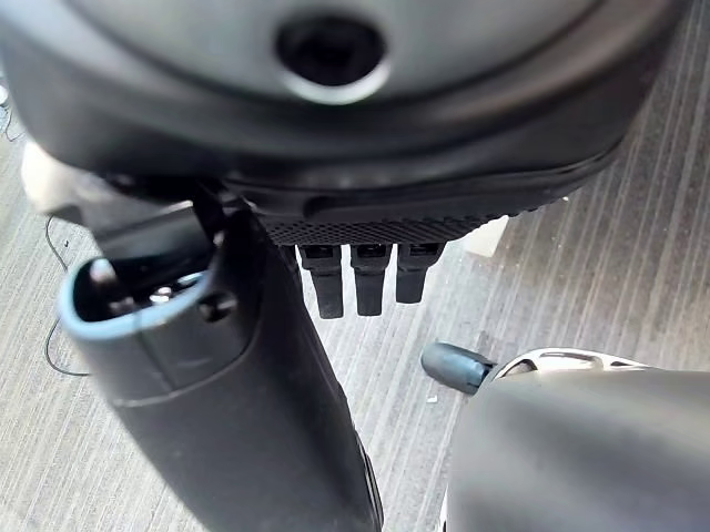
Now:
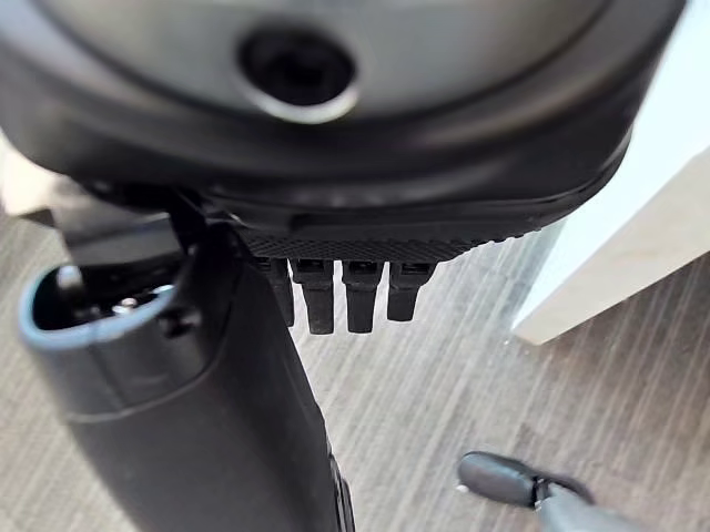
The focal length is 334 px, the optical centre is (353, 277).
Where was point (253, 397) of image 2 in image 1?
on the gripper
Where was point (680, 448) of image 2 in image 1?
[632, 329]
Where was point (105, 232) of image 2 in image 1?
moved
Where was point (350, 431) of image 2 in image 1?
hidden
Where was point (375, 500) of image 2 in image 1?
hidden
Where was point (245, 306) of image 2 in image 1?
on the gripper
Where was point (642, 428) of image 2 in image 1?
[595, 317]
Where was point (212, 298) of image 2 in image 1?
on the gripper
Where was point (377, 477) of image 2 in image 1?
[354, 406]
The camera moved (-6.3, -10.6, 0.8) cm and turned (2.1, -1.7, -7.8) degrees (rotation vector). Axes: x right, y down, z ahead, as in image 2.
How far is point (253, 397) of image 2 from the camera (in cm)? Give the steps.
Match in image 1: it moves with the camera, so can't triangulate
Depth ~ 6.1 cm
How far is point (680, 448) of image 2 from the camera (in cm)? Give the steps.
Match in image 1: (632, 329)
Lens distortion: small
Without the rotation = (632, 329) rotated by (-2.1, 1.7, 7.8) degrees = (641, 383)
Shift in y = 383 - 448 = -65 px
Pixels from centre = 383 - 277 = 106 px
Depth = (focal length * move down - pixels from centre * move ahead) / shift = (334 * (-10.6) - 106 * 0.8) / (-65) = (-3540.4 - 84.8) / (-65) = -3625.2 / (-65) = 55.8 cm
